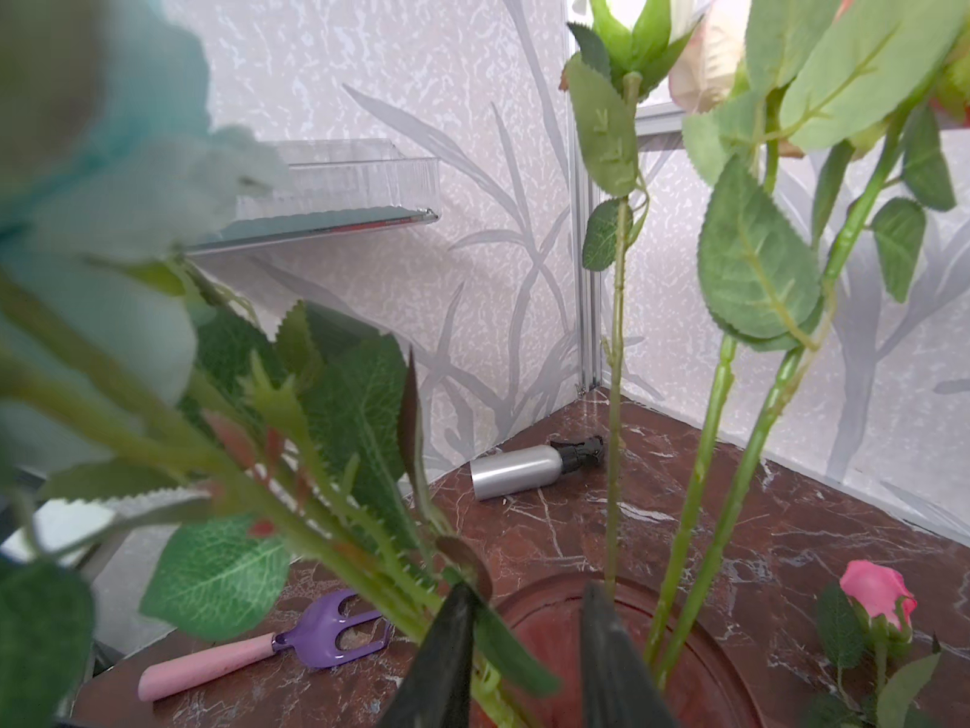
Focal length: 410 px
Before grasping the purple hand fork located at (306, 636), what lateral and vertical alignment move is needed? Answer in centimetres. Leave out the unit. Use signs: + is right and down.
[-19.6, 29.3]
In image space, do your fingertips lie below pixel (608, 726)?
no
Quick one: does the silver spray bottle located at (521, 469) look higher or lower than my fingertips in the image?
higher
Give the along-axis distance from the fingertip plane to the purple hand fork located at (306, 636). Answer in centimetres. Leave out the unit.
17.5
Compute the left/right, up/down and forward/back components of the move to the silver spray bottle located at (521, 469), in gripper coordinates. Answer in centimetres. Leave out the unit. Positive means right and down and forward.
[0.6, 24.9, 34.1]
